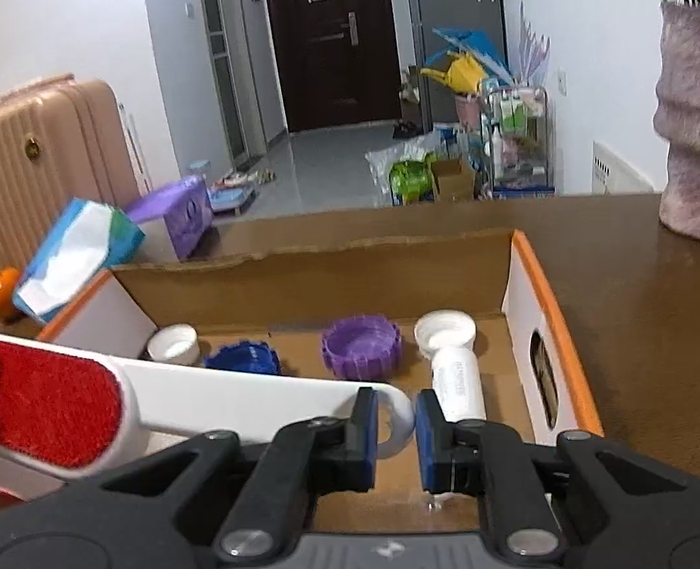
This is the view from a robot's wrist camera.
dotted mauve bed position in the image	Not in view
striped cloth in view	NO
